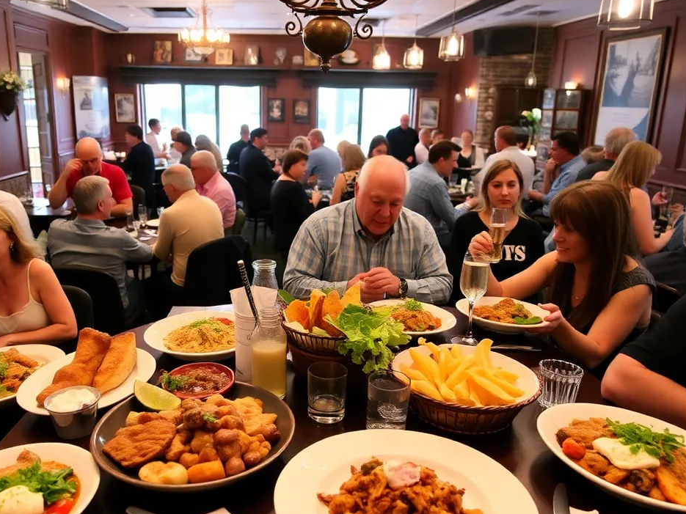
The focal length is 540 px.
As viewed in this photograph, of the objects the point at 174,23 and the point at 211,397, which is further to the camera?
the point at 174,23

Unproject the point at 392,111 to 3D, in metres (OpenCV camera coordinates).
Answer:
(1.16, -3.43, 12.63)

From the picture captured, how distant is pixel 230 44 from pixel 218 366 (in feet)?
36.4

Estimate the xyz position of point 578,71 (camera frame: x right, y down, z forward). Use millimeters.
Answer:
(3837, -3038, 8979)

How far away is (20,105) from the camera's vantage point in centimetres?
729

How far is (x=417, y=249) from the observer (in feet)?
8.33

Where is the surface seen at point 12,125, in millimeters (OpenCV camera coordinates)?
(-4502, -1797, 7031)

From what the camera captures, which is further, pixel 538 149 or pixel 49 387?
pixel 538 149

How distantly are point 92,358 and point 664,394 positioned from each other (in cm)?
158

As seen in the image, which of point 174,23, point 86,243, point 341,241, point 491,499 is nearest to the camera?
point 491,499

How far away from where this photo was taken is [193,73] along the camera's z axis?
11.3 meters

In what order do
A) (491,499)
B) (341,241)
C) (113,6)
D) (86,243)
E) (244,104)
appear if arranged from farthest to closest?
(244,104)
(113,6)
(86,243)
(341,241)
(491,499)

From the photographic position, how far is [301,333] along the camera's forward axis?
4.43 feet

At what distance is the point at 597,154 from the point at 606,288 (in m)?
4.25

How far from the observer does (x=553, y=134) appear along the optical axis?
29.7 ft

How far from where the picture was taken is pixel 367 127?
12.6m

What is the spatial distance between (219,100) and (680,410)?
11.8m

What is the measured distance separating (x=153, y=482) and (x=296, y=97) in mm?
11474

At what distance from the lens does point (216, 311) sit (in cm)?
199

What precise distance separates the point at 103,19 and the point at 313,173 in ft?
17.4

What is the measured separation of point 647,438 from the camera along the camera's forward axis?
1.20 meters

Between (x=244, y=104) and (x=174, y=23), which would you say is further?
(x=244, y=104)

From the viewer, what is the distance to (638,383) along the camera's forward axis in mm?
1539
